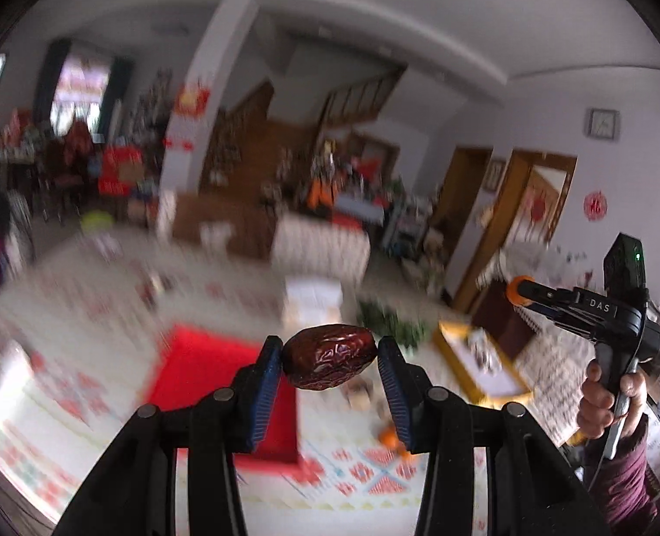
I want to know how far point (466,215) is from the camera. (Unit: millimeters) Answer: Its depth is about 3251 mm.
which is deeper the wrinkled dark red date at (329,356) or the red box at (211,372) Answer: The red box lies farther out.
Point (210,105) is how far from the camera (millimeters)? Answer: 2109 mm from the camera.
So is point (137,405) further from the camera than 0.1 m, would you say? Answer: yes
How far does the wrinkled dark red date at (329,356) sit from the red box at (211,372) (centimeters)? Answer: The distance is about 38.9 cm.
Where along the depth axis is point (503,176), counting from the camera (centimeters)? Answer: Point (503,176) sits about 249.5 cm away.
